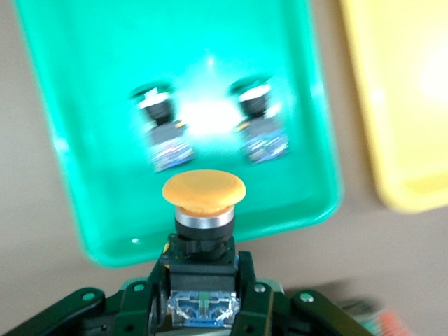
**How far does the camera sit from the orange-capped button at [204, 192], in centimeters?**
12.9 centimeters

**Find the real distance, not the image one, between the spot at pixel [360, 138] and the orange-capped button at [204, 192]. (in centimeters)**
21.8 centimeters

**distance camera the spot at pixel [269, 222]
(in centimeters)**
27.1 centimeters

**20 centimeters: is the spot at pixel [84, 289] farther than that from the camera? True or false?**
false

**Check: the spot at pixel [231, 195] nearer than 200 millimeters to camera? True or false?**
true

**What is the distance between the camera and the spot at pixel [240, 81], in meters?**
0.273 meters

